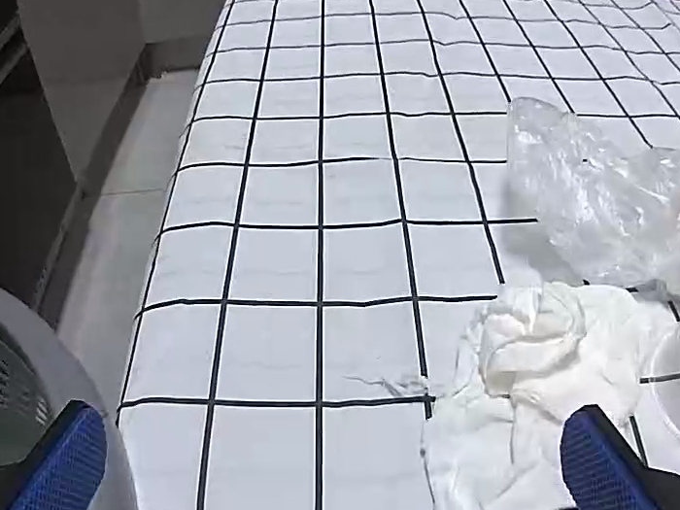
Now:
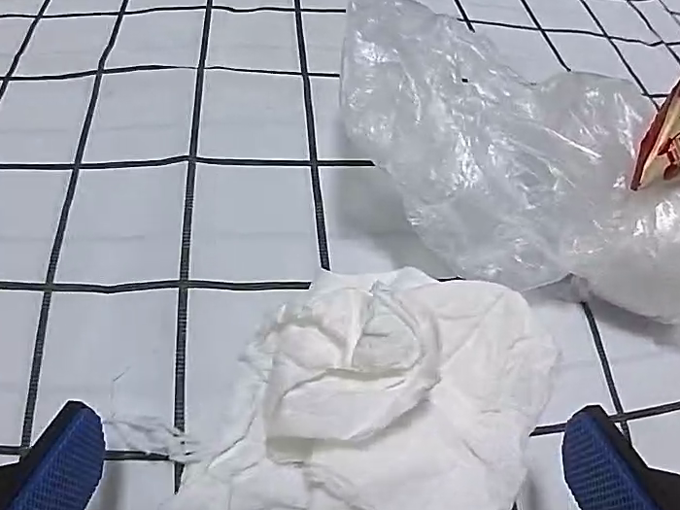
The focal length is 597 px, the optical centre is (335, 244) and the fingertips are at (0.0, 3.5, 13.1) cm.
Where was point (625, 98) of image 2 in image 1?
out of view
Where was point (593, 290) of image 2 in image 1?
[671, 291]
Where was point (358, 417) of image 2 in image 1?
[540, 358]
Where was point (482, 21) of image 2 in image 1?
[585, 114]
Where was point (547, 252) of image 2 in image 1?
[638, 264]
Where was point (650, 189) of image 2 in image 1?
out of view
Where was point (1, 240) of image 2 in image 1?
[275, 275]
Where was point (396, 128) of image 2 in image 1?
[541, 183]
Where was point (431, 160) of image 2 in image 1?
[562, 204]
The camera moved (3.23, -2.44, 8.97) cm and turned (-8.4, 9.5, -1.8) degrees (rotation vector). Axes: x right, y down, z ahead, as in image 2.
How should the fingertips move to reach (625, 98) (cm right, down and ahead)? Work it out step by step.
In image 1: out of view, so can't triangulate
Depth by eye ≈ 16.2 cm
Right of the camera ≈ 8.8 cm
Down from the camera ≈ -4.4 cm
Offset = (right, down, depth) - fingertips = (8.8, -4.4, 16.2) - (0.0, 3.5, 13.1) = (8.8, -7.9, 3.1) cm
Between the fingers? no
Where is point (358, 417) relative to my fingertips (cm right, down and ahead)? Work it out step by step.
In image 1: (540, 358)
Lens distortion: small
With the camera's turn undone = (540, 358) rotated by (8.4, -9.5, 1.8) degrees = (430, 271)
Shift in y = 271 - 417 = -146 px
Pixels from centre = 271 - 244 = 27 px
Depth = (focal length · move down - pixels from centre · move ahead) / shift = (597 · (-2.44) - 27 · 8.97) / (-146) = (-1456.68 - 242.19) / (-146) = -1698.87 / (-146) = 11.6 cm
Right of the camera = (x - centre x) · depth / focal length = (358 - 335) · 11.6 / 597 = 0.4 cm
Down from the camera = (y - centre y) · depth / focal length = (417 - 244) · 11.6 / 597 = 3.4 cm
Offset = (right, down, depth) - fingertips = (0.4, 3.4, 11.6) - (0.0, 3.5, 13.1) = (0.4, -0.1, -1.5) cm
Between the fingers? yes
